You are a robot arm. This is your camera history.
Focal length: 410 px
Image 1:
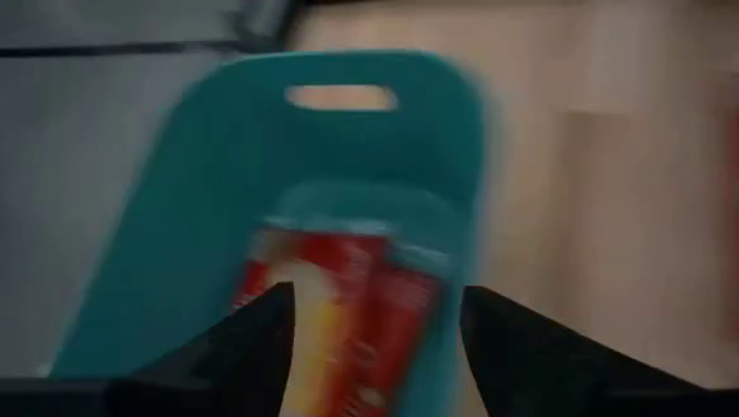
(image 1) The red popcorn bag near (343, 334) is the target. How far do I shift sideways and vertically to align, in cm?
left: 1.3 centimetres, down: 8.4 centimetres
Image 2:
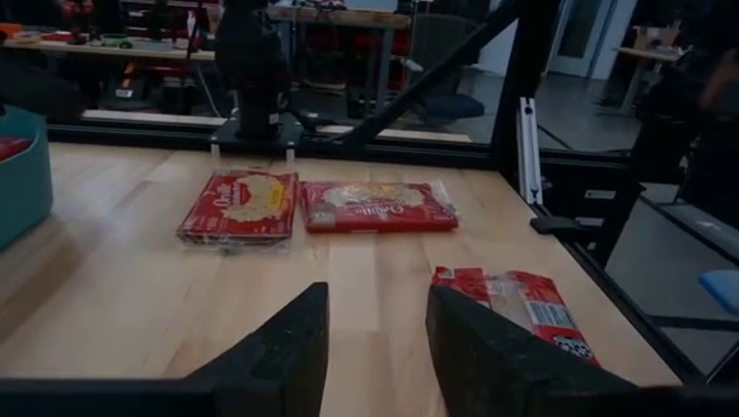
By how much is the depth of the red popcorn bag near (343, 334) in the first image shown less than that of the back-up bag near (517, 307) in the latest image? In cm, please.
6.6 centimetres
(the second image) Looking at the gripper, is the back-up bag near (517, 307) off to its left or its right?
right
